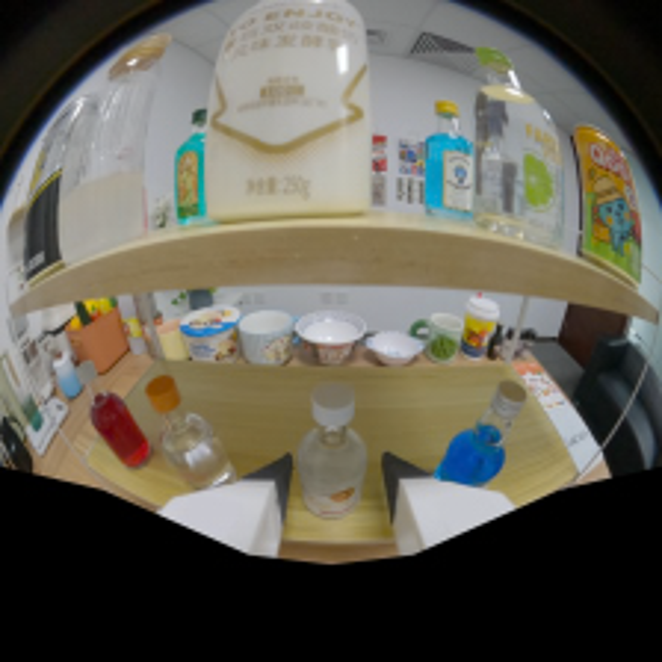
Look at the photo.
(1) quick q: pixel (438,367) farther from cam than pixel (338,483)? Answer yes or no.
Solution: yes
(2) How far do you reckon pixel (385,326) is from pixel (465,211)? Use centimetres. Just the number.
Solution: 200
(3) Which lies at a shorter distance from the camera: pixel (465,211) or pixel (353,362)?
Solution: pixel (465,211)
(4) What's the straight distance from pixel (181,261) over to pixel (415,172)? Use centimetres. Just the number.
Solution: 196
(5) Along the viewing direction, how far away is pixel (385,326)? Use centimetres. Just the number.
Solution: 211
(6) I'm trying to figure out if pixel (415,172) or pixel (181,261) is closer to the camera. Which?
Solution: pixel (181,261)
